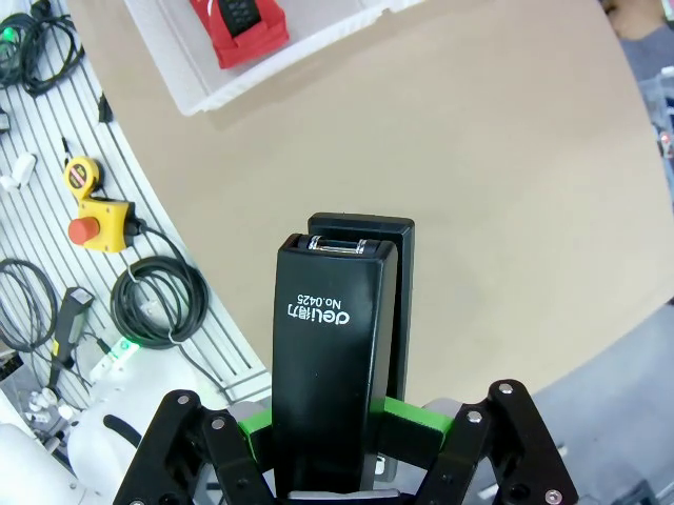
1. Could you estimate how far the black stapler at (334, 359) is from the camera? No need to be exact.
~9 centimeters
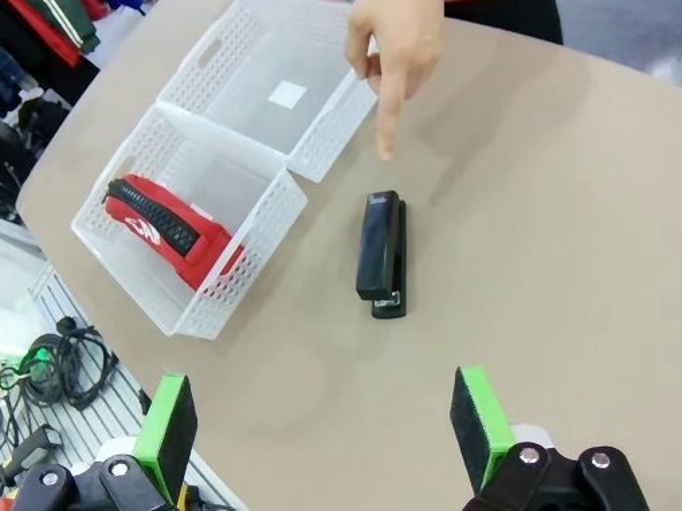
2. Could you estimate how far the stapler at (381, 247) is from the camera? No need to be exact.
~43 centimeters
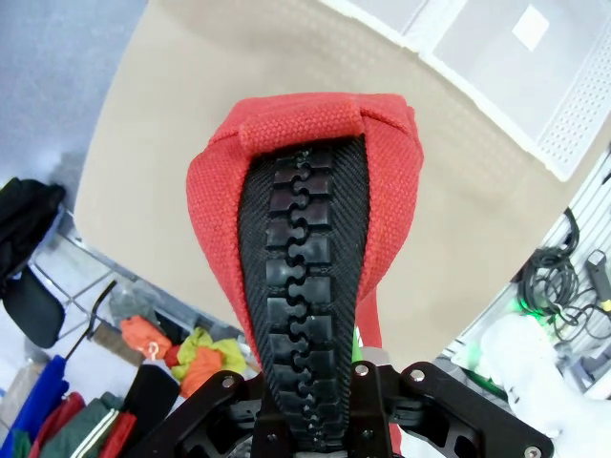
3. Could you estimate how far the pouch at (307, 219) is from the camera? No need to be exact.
~7 centimeters
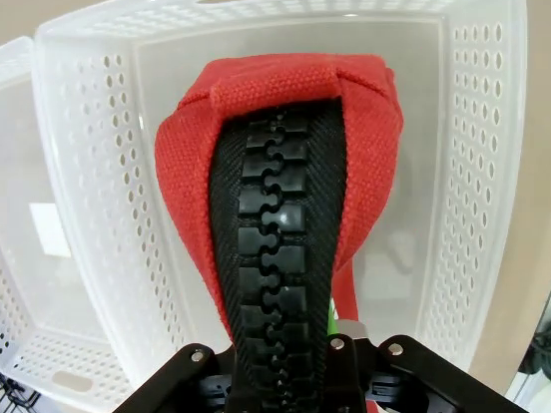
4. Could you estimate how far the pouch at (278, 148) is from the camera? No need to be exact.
~7 centimeters
